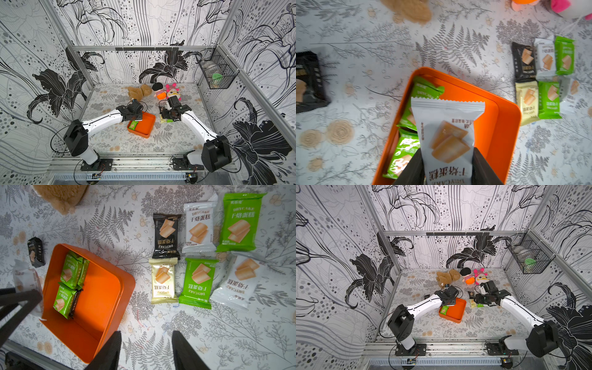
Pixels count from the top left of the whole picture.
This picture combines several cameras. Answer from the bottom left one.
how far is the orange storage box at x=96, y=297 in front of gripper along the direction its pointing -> Roughly 15 centimeters
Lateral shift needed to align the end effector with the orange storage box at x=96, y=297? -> 13 centimeters left
